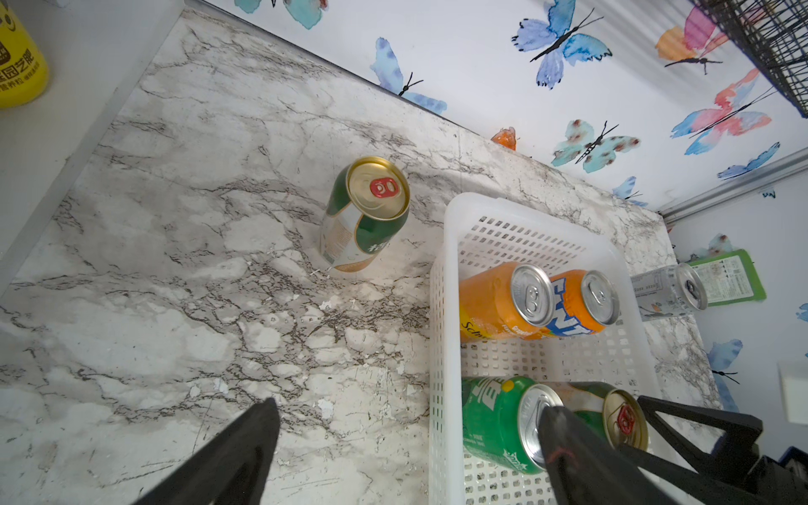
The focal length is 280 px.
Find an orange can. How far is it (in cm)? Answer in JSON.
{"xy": [506, 297], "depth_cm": 23.6}
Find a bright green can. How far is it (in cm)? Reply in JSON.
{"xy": [503, 402], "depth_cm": 21.4}
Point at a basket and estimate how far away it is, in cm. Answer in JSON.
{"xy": [495, 232], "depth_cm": 31.3}
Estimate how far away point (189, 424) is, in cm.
21.7
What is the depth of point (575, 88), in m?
0.429
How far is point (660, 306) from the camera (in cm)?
33.4
